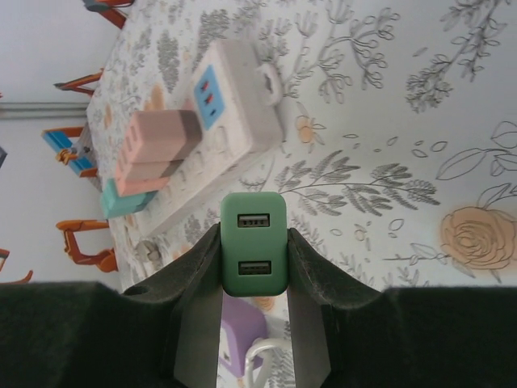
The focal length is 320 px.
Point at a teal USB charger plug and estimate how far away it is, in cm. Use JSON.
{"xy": [254, 217], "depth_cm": 12.0}
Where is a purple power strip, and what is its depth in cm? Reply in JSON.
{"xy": [243, 322], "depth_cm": 25.7}
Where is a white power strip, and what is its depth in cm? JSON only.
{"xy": [245, 131], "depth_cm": 19.3}
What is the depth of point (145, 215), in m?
0.393
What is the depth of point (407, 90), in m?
0.139
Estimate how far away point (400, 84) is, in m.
0.141
